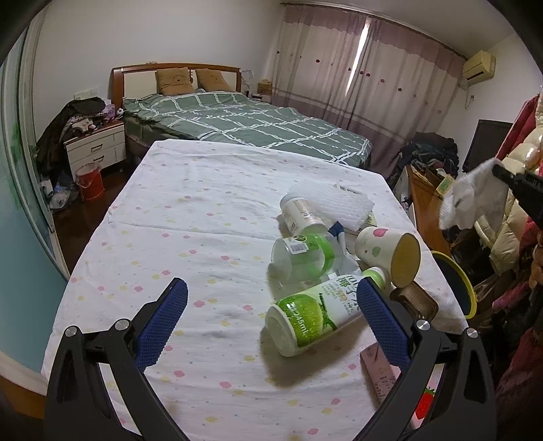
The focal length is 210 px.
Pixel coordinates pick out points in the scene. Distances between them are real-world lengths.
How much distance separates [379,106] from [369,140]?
1.868 ft

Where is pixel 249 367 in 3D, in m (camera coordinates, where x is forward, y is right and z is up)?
(0.160, -0.018, -0.133)

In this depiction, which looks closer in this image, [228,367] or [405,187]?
[228,367]

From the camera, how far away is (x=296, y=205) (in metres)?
0.30

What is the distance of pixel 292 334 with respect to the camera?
0.488 ft

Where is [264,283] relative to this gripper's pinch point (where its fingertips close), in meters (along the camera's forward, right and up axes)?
(0.108, -0.005, -0.035)

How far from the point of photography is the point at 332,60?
7.771ft

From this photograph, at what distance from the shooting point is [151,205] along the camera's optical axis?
0.978 ft

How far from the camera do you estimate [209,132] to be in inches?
45.67

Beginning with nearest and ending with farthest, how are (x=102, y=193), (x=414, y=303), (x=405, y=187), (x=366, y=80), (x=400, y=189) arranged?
1. (x=414, y=303)
2. (x=102, y=193)
3. (x=405, y=187)
4. (x=400, y=189)
5. (x=366, y=80)

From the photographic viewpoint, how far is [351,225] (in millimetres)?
297

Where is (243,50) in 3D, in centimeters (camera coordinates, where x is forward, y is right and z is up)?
(237.4, -39.9, 267.2)

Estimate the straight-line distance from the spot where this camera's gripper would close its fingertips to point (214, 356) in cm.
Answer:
10.6

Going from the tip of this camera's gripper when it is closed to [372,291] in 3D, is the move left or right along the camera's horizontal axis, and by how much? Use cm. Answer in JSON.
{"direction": "right", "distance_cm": 5.3}

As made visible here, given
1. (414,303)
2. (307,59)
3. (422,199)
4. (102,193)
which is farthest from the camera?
(307,59)

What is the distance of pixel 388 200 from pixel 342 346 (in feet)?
1.41

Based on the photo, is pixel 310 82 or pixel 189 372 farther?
pixel 310 82

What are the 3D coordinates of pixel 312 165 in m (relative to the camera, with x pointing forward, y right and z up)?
(0.512, 0.111, 0.150)

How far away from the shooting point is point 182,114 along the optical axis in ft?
4.72

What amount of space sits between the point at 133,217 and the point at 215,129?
112.4 cm

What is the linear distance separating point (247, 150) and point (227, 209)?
0.22 m

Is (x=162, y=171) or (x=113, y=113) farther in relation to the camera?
(x=113, y=113)

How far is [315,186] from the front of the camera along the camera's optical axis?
0.38 metres

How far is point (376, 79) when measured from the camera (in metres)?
2.19

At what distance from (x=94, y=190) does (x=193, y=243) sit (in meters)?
1.68

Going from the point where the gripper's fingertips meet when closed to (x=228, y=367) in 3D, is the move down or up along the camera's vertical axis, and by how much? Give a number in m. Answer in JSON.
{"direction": "down", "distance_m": 0.097}

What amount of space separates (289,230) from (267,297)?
0.354 ft
